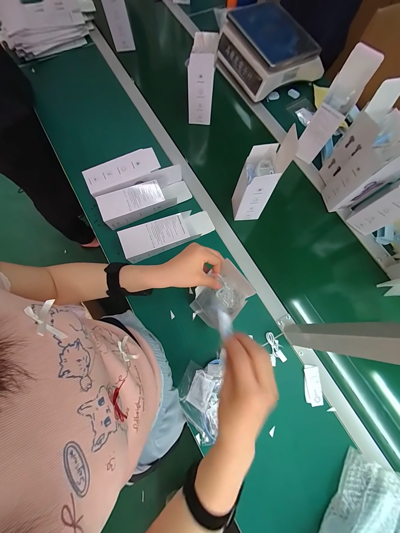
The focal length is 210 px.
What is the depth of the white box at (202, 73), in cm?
61.3
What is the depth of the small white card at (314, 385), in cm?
49.2
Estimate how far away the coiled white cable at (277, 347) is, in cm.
51.0
